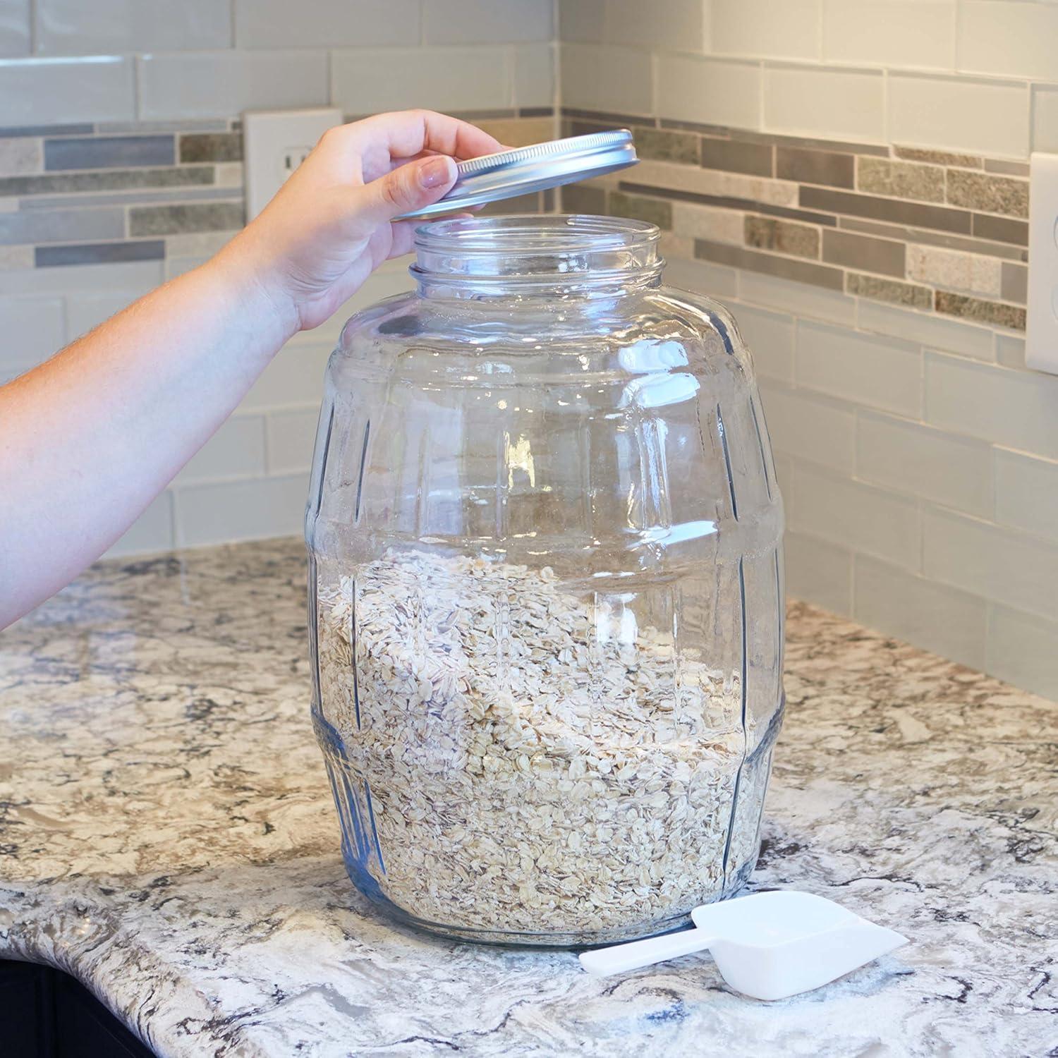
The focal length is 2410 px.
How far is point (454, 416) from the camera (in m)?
1.14
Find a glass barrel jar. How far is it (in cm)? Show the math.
Position in the image: (544, 590)
Edge pixels: (539, 215), (554, 939)
Apparent size = √((554 - 539)² + (939 - 215)²) = 724 px
Actual size ≈ 34.3 cm
Distance from the camera = focal length · actual size / apparent size = 2410 · 34.3 / 724 = 114.2 cm
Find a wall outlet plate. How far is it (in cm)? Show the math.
Position in the image: (278, 147)
Edge pixels: (247, 219), (317, 107)
Apparent size = √((317 - 247)² + (219 - 107)²) = 132 px
Actual size ≈ 9.9 cm
Distance from the camera = focal length · actual size / apparent size = 2410 · 9.9 / 132 = 180.8 cm
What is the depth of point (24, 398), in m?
1.08
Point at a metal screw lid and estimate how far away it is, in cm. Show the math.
Position in the image: (534, 169)
Edge pixels: (397, 218), (632, 144)
Apparent size = √((632 - 397)² + (218 - 144)²) = 246 px
Actual size ≈ 11.3 cm
Distance from the camera = focal length · actual size / apparent size = 2410 · 11.3 / 246 = 110.7 cm
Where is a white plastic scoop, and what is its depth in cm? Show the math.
Position in the image: (761, 944)
Edge pixels: (580, 956), (903, 937)
Apparent size = √((903 - 580)² + (956 - 937)²) = 324 px
Actual size ≈ 14.9 cm
Distance from the camera = focal length · actual size / apparent size = 2410 · 14.9 / 324 = 110.8 cm
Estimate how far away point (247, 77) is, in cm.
178.8
